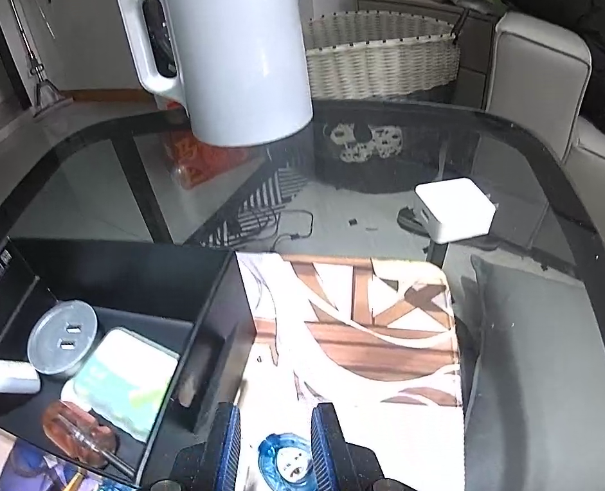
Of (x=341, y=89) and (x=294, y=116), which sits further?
(x=341, y=89)

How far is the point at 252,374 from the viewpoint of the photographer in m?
0.217

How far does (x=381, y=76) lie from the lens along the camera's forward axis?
0.810 m

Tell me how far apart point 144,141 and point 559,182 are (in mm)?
489

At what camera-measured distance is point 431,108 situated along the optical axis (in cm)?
47.4

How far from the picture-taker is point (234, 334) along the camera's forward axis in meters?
0.199

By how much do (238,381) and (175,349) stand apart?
0.049 meters

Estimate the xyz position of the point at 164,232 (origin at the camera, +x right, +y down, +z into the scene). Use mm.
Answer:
(-118, -14, 326)

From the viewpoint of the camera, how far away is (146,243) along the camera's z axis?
19.8 centimetres

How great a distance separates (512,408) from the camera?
7.56 inches

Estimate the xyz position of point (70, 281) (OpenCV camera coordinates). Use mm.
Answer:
(-162, 19, 242)

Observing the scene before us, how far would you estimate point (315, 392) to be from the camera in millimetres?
207

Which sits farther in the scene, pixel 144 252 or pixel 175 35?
pixel 175 35

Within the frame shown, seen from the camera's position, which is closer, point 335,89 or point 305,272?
point 305,272

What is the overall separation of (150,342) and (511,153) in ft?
1.348

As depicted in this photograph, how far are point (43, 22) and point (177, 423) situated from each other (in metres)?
2.494

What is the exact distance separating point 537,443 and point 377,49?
31.00 inches

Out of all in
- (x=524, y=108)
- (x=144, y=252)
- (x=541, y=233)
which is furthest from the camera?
(x=524, y=108)

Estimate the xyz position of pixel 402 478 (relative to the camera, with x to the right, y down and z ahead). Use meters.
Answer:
(0.053, 0.114, 0.168)

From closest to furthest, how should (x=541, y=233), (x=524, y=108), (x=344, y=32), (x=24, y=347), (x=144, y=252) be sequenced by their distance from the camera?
(x=144, y=252)
(x=24, y=347)
(x=541, y=233)
(x=524, y=108)
(x=344, y=32)

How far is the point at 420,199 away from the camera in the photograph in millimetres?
300

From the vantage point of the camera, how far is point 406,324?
0.774ft

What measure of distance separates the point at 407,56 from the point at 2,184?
66.47 inches
